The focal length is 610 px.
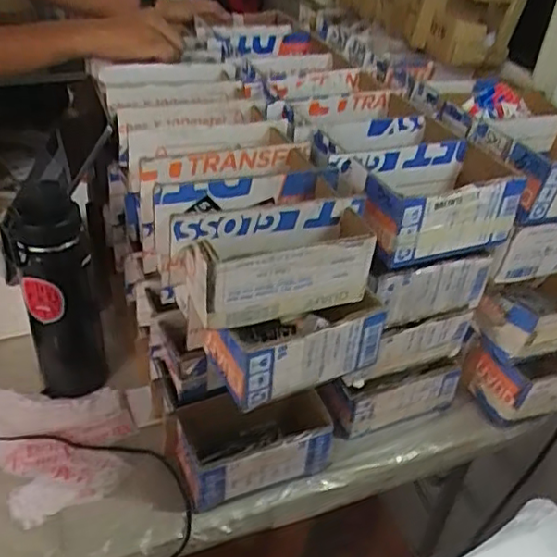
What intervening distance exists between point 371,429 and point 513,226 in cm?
29.3

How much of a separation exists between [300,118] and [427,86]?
0.20 m

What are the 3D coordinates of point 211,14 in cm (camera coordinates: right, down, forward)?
(-10.6, -41.9, 97.3)

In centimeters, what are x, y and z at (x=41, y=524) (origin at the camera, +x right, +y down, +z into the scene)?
(-24.4, 25.2, 63.4)

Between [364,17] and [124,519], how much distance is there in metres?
0.78

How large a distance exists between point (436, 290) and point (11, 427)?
0.52m

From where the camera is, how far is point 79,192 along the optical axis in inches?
38.13

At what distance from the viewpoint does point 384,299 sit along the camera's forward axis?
2.101 feet

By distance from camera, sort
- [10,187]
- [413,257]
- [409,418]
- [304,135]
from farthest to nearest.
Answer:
1. [10,187]
2. [409,418]
3. [304,135]
4. [413,257]

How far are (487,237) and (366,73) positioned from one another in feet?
1.06

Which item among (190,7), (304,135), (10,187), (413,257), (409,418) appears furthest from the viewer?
(10,187)

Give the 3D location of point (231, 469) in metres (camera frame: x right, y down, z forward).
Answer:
(-0.047, 0.194, 0.624)

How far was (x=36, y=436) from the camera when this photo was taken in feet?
2.37

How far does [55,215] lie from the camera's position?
625 millimetres

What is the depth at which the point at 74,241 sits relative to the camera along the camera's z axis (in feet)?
2.13

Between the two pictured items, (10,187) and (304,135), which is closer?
(304,135)

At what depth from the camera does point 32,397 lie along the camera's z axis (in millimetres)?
767

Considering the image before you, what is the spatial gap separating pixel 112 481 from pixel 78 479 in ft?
0.12

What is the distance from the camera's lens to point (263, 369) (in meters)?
0.54

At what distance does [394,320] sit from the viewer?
67.4 cm

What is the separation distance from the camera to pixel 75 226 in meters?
0.64

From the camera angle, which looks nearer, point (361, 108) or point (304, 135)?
point (304, 135)
